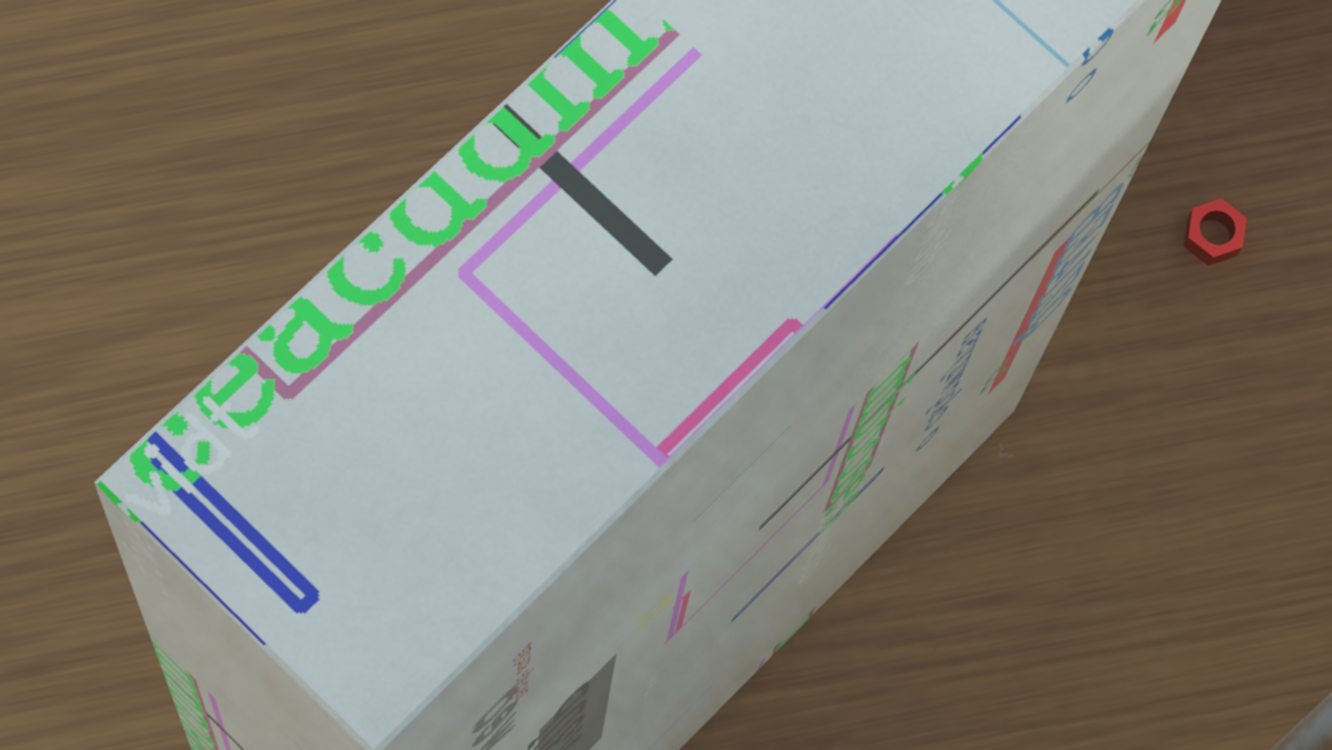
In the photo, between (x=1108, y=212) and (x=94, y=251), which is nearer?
(x=1108, y=212)

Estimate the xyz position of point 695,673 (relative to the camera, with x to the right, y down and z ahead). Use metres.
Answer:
(0.006, 0.060, 0.738)

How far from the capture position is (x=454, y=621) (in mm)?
518

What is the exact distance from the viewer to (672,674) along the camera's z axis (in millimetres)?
709

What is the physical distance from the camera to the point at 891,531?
0.83m

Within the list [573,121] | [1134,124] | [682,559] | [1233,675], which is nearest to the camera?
[573,121]

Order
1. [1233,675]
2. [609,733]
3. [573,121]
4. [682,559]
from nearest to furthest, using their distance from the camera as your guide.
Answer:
1. [573,121]
2. [682,559]
3. [609,733]
4. [1233,675]

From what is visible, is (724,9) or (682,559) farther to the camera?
(682,559)

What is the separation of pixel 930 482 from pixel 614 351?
0.30 metres

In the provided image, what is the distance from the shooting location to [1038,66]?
54.7cm

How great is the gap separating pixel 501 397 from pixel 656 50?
0.06 meters

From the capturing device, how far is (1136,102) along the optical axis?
2.057 ft

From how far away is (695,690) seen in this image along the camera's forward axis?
2.496ft

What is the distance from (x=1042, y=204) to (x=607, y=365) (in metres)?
0.13

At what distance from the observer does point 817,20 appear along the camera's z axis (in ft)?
1.80

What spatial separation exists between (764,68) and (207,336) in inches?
12.79

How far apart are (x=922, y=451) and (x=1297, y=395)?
131 mm

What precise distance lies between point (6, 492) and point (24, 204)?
70 millimetres

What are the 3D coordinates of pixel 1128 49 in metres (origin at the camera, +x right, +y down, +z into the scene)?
(0.073, -0.051, 0.576)

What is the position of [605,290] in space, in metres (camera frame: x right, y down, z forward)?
(-0.009, -0.012, 0.533)

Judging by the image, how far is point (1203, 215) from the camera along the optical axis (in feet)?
2.82

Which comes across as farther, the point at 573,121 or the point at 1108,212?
the point at 1108,212

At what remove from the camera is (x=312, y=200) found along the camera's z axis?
2.806 ft
